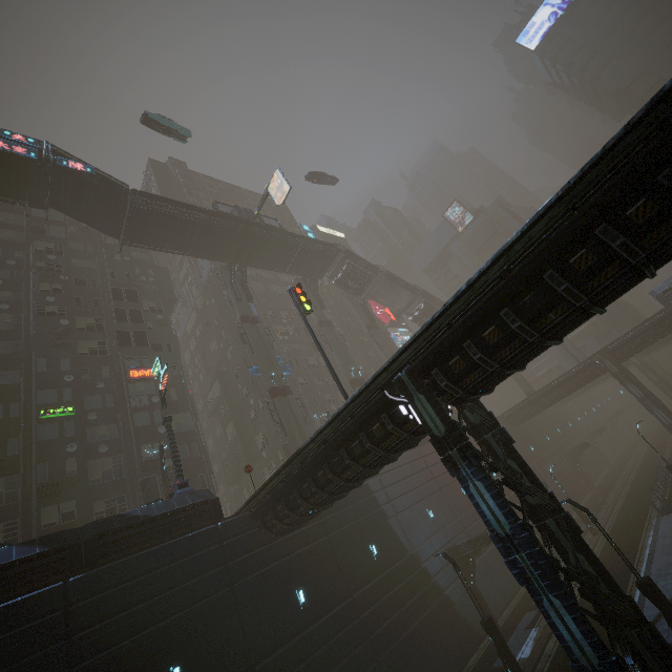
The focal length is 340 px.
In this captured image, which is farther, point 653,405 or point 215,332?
point 215,332

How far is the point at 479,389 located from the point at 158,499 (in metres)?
17.7

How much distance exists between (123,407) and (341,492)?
2298 centimetres

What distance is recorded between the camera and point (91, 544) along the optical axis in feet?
47.2

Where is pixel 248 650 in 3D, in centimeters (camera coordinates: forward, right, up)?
(1475, -385, -1381)

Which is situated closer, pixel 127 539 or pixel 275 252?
pixel 127 539

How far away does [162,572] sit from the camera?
14680mm

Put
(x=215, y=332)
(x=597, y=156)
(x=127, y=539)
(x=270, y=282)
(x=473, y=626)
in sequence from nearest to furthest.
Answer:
(x=597, y=156) < (x=127, y=539) < (x=473, y=626) < (x=215, y=332) < (x=270, y=282)

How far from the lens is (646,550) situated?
2050 cm

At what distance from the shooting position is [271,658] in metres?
14.8

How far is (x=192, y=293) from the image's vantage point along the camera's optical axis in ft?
170

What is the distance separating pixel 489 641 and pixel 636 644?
1508 cm

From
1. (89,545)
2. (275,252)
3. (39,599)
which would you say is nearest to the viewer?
(39,599)

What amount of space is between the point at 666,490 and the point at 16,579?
129 ft

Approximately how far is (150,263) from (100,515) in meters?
30.1

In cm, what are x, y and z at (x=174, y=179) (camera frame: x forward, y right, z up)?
(5856, -2809, 2736)

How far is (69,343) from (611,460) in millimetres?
73507

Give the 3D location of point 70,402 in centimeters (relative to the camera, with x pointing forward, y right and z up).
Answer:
(2619, -2066, -520)

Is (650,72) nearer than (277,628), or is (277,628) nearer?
(277,628)

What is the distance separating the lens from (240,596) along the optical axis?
15625 mm

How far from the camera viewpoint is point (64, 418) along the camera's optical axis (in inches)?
995

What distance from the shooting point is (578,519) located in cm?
3381

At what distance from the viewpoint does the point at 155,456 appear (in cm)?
2702
